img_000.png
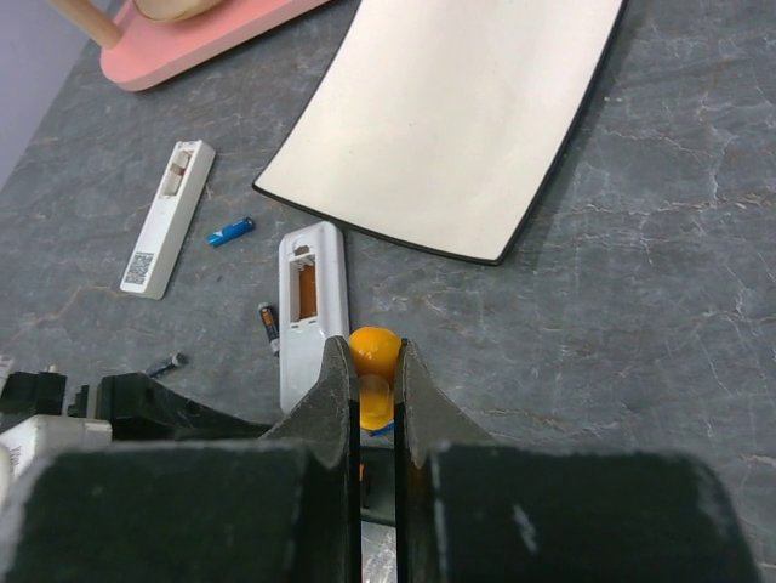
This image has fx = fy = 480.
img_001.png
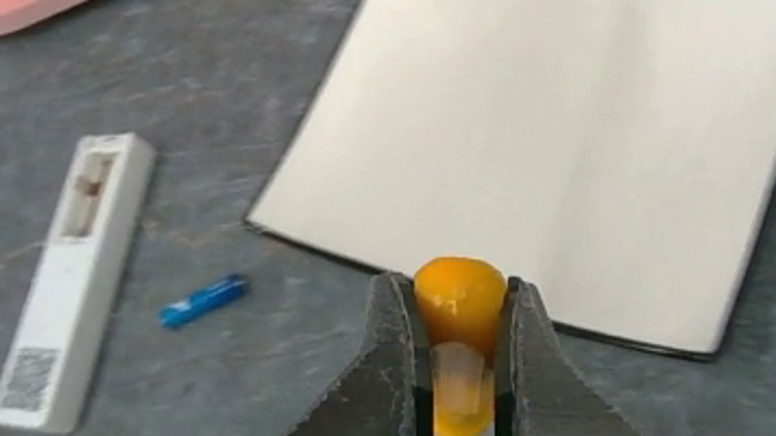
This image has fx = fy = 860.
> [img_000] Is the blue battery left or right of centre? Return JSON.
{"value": "left"}
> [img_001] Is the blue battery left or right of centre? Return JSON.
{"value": "left"}
